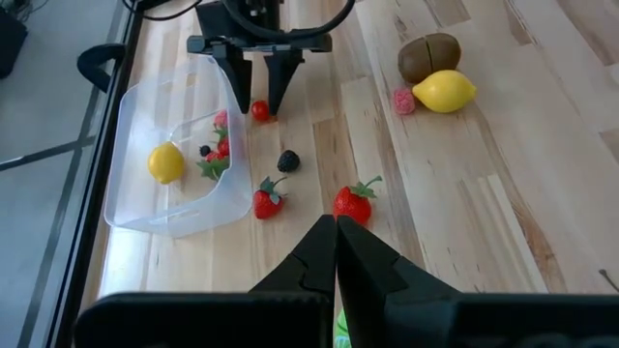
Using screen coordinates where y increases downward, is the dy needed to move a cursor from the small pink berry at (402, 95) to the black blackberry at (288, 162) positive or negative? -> Positive.
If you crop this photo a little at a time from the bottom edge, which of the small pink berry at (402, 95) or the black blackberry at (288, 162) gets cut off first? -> The black blackberry.
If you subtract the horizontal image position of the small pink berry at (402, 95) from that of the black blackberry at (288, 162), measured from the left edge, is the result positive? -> No.
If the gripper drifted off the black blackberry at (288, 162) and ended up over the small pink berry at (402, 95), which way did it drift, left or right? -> Right.
